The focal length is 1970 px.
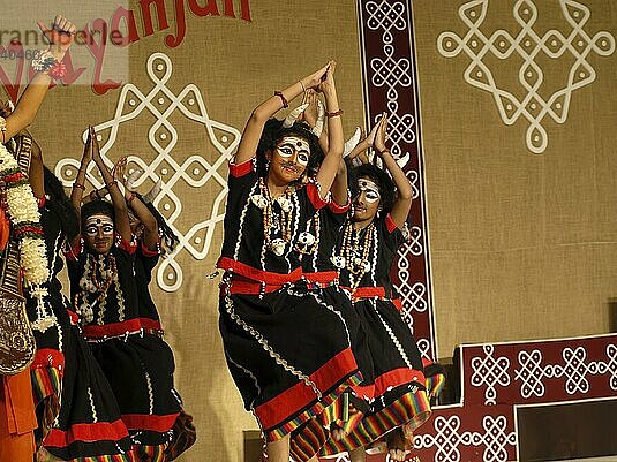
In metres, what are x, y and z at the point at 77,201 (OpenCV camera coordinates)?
(-1.00, -0.13, 8.52)

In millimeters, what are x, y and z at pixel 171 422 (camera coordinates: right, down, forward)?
(-591, 825, 8464)

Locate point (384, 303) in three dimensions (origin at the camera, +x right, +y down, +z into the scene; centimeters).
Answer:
(34, 32, 871)

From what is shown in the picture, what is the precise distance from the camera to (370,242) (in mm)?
8692

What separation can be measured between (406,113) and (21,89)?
85.1 inches

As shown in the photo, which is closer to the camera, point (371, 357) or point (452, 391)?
point (371, 357)

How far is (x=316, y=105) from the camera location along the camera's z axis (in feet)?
28.9

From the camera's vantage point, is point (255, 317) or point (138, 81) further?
point (138, 81)

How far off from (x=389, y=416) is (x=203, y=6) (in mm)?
2795

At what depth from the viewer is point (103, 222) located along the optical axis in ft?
27.5

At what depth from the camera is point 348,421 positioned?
767 cm

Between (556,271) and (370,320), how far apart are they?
2.59 meters

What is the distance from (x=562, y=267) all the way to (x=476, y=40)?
52.8 inches

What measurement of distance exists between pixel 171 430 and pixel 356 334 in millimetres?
1042

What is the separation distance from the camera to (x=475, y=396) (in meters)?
10.1

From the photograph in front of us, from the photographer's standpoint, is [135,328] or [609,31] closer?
[135,328]

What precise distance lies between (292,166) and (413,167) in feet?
9.78

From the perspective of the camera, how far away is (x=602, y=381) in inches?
413

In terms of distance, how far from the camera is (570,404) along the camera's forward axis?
10.3 meters

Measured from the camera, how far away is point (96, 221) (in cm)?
837

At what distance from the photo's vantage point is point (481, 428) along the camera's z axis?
10.1 metres
